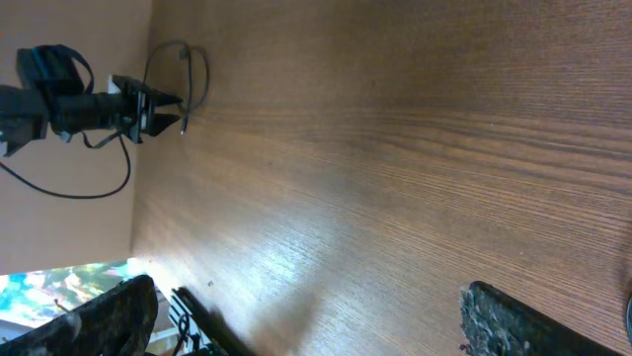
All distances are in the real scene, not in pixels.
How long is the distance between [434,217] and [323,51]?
0.219m

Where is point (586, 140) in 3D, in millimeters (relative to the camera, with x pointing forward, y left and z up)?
(195, -168, 22)

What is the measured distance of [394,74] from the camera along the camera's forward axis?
0.294m

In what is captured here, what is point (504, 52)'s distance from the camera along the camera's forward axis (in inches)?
9.03

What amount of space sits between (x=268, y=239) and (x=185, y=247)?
27.1cm

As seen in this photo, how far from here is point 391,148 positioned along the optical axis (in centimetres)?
29.4

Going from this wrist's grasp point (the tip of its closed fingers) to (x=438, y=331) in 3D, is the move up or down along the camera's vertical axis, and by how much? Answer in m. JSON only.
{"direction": "down", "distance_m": 0.090}

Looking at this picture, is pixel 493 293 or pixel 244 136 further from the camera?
pixel 244 136

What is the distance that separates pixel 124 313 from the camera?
0.079 metres

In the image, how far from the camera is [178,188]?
0.647m

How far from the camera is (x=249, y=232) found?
0.458m

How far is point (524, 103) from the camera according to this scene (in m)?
0.219

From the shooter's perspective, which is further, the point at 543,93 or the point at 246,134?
the point at 246,134

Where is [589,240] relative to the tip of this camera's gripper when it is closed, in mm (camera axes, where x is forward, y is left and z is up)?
(98, -168, -4)

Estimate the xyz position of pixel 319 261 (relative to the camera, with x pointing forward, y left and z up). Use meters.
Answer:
(0.356, -0.007, -0.094)

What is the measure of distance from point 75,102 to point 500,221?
21.33 inches

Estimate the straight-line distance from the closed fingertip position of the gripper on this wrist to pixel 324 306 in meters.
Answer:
0.276

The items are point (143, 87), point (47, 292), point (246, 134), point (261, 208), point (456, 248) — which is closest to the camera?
point (456, 248)

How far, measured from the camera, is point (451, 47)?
257 mm

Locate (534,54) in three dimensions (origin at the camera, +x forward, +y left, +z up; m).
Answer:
(0.216, -0.150, 0.083)

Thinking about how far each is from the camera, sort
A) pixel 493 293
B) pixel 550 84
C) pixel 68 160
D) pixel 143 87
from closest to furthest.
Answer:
pixel 493 293 → pixel 550 84 → pixel 143 87 → pixel 68 160

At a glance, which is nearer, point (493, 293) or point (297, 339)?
point (493, 293)

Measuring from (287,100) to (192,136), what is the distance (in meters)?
0.283

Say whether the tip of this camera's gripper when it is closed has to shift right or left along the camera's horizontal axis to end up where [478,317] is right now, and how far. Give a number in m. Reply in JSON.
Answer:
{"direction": "right", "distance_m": 0.045}

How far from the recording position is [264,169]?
0.437 m

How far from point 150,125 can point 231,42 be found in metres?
0.197

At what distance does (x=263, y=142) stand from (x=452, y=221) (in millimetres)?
272
